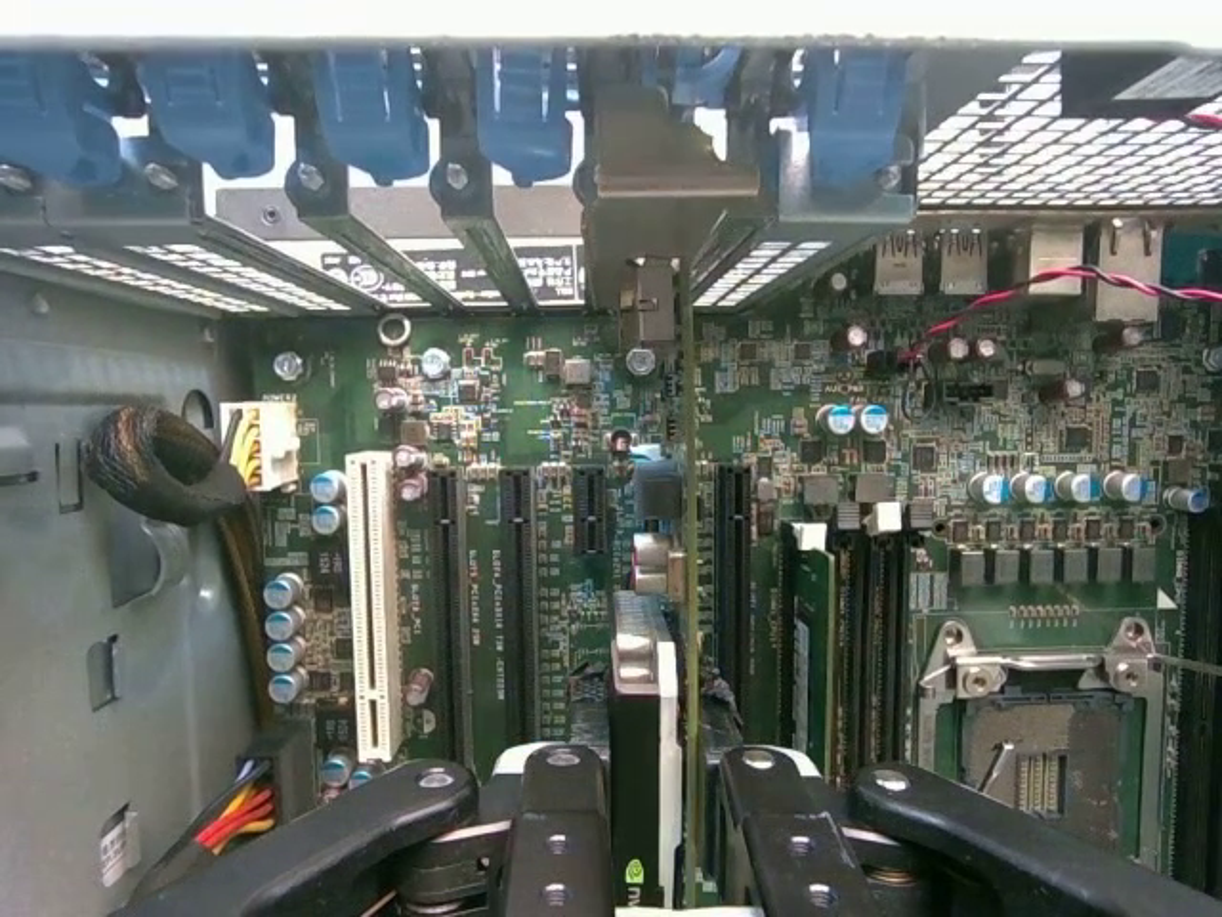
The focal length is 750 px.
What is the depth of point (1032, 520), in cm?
22.1
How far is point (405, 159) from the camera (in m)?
0.098
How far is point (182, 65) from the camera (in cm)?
9.0
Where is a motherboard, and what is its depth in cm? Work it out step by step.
Pixel: (940, 549)
Opposite edges: (270, 493), (1185, 577)
Apparent span = √((1185 - 270)² + (577 - 493)²) = 919 px
Real span ≈ 27.3 cm
Distance from the camera = focal length · real span / apparent span = 750 · 27.3 / 919 = 22.3 cm
